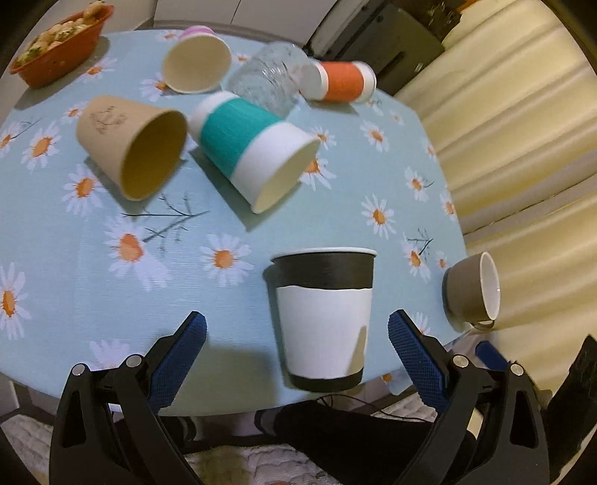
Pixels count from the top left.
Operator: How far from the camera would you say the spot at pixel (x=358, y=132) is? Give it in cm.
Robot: 29.7 centimetres
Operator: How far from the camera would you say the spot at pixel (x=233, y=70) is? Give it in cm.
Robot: 23.1 centimetres
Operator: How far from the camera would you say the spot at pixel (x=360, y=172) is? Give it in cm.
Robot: 26.9 centimetres
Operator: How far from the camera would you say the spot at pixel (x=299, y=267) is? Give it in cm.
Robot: 13.5 centimetres
